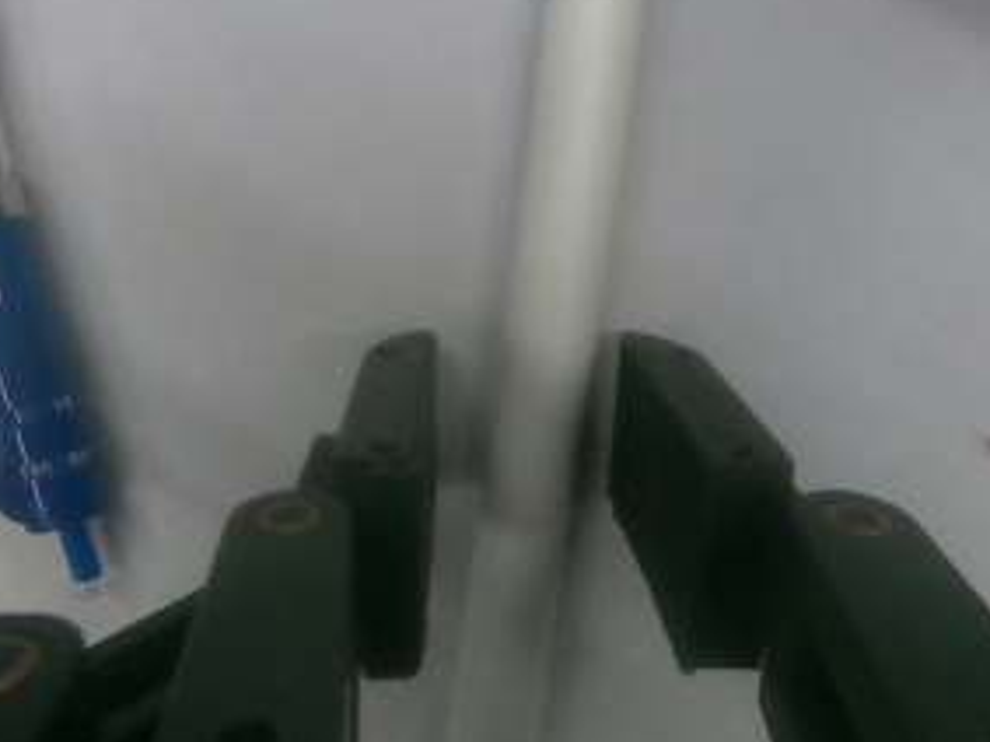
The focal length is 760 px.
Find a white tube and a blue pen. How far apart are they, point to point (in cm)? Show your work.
White tube: pixel (564, 211), depth ≈ 10.2 cm
Blue pen: pixel (33, 432), depth ≈ 10.2 cm
Gap in the image plane ≈ 7.7 cm
Depth gap = 10.2 - 10.2 = 0.0 cm
Total distance = √(gap in the image plane² + depth gap²) = √(7.7² + 0.0²) = 7.7 cm
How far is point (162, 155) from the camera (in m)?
0.107
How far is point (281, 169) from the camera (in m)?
0.107
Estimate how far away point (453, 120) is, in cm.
10.6
